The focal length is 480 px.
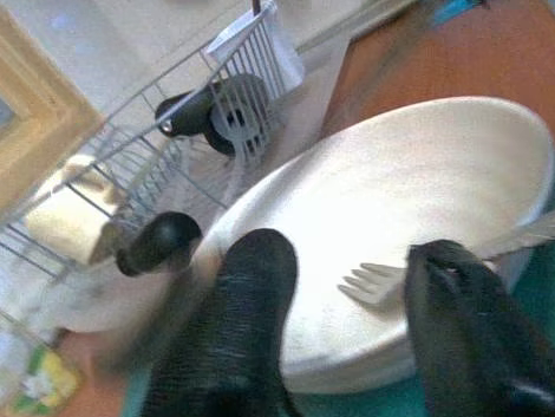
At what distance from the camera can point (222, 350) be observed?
0.063m

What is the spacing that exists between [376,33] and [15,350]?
546mm

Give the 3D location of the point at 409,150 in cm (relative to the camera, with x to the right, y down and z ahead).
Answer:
(6.8, -3.0, 24.2)

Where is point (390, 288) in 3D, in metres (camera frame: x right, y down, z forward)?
(0.051, 0.036, 0.210)

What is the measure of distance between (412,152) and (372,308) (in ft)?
0.271

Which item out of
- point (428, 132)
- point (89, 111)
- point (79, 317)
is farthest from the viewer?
point (89, 111)

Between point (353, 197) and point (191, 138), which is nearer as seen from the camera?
point (353, 197)

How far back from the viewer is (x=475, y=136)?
8.08 inches

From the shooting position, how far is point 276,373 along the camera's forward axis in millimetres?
66

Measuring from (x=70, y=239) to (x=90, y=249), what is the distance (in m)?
0.021

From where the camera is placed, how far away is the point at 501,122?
7.30 inches

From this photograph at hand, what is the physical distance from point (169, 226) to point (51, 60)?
16.96 inches

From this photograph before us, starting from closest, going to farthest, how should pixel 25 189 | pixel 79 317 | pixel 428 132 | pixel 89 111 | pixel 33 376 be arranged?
pixel 428 132 → pixel 33 376 → pixel 79 317 → pixel 25 189 → pixel 89 111

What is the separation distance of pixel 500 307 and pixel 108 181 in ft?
1.456

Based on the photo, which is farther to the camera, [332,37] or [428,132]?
[332,37]

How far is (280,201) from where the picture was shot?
0.266m

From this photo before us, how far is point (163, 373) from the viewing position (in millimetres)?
63

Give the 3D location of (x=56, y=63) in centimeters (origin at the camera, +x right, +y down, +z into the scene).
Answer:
(-30.1, -19.8, 66.8)

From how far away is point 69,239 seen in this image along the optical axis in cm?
46.5

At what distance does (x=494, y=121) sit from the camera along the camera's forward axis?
0.190 metres

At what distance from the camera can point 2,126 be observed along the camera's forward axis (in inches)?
25.24

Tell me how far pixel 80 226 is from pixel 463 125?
1.217ft

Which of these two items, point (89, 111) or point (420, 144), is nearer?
point (420, 144)
